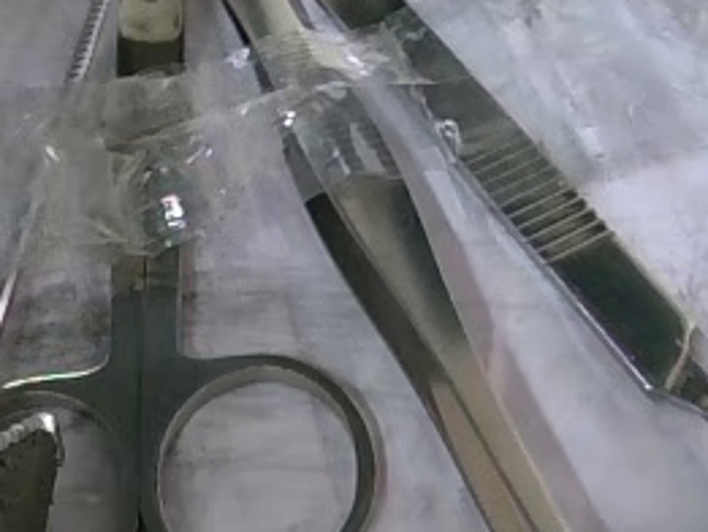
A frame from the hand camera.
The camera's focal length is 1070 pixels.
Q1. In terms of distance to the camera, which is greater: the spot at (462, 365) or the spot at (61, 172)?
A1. The spot at (61, 172)

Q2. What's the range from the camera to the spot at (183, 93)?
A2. About 5.3 inches

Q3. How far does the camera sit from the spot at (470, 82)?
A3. About 5.4 inches

